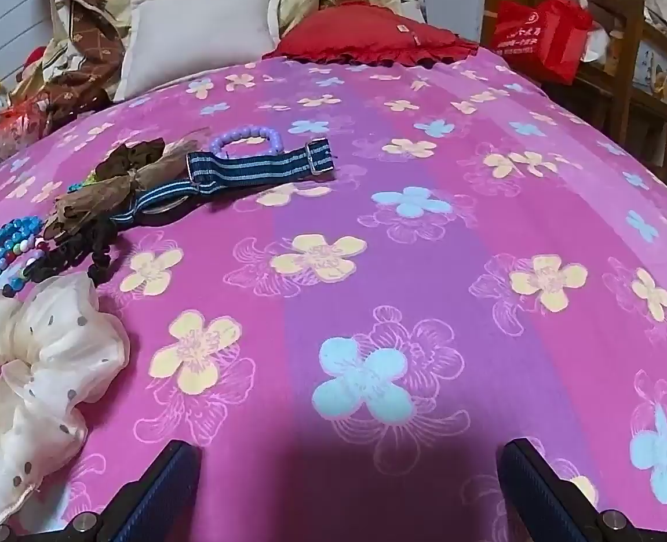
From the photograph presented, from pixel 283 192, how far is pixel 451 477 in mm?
186

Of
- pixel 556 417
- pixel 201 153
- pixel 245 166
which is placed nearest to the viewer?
pixel 556 417

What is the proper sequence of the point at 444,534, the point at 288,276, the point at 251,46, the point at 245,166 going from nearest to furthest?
the point at 444,534
the point at 288,276
the point at 245,166
the point at 251,46

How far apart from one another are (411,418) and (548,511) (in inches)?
2.34

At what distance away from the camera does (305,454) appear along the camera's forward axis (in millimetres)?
106

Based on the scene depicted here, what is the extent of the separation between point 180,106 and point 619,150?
0.583 metres

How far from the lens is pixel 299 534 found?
0.284 feet

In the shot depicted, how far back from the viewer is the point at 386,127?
1.003ft

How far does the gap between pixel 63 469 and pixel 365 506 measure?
123 millimetres

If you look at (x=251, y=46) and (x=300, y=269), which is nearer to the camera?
(x=300, y=269)

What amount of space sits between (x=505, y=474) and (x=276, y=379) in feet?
0.291

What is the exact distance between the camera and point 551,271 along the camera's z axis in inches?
6.59

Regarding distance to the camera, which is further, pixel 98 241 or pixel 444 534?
pixel 98 241

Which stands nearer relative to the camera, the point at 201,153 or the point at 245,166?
the point at 201,153

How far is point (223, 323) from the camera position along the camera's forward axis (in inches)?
5.86

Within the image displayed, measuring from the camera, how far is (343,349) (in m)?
0.137

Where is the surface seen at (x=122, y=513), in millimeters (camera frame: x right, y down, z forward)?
(-52, 55, 60)

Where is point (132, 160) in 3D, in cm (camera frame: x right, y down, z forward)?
(-14.7, -8.9, 22.9)

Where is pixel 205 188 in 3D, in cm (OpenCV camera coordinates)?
(-8.4, -5.7, 22.2)

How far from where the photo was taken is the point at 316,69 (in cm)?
51.9

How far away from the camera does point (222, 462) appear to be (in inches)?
4.10

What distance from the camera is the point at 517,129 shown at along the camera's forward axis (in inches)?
12.96

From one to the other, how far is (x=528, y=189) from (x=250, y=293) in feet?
0.675
